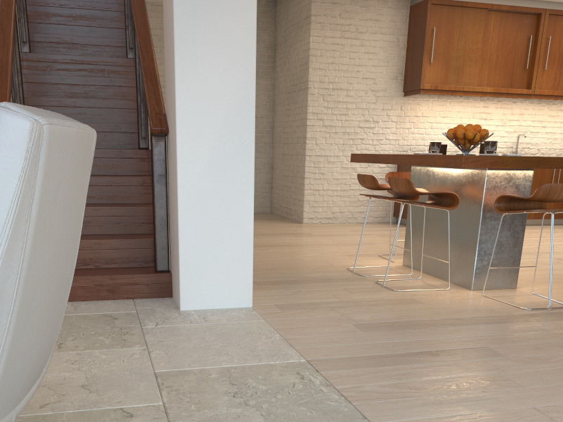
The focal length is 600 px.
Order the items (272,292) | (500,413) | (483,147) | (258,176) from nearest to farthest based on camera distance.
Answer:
(500,413) → (272,292) → (483,147) → (258,176)

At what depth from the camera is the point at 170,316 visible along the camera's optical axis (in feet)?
11.1

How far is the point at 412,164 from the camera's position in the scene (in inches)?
172

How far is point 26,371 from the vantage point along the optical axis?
140cm

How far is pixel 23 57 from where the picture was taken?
210 inches

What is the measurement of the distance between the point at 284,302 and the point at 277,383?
1424 millimetres

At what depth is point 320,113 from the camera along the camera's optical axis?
822 centimetres

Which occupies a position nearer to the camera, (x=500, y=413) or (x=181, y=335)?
(x=500, y=413)

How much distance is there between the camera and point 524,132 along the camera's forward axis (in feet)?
30.0

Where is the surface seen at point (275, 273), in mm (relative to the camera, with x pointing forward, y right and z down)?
(4772, -45, 489)

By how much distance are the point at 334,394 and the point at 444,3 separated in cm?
681

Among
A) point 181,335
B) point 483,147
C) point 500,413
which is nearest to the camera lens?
point 500,413

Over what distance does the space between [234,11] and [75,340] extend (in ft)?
6.33

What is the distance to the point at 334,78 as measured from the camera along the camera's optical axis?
27.0 ft

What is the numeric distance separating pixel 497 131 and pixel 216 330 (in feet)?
22.9

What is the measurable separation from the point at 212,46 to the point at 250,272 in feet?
4.11

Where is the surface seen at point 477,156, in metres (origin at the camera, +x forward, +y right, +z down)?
(3.81, 1.18, -0.31)

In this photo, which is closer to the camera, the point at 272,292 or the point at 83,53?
the point at 272,292

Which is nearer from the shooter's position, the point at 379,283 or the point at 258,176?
the point at 379,283

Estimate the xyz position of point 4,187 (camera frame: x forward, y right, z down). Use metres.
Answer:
(1.16, -0.53, -0.04)

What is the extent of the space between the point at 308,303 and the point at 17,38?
2.76 m

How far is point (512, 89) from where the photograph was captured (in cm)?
848

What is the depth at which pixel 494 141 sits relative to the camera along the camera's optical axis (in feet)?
14.1
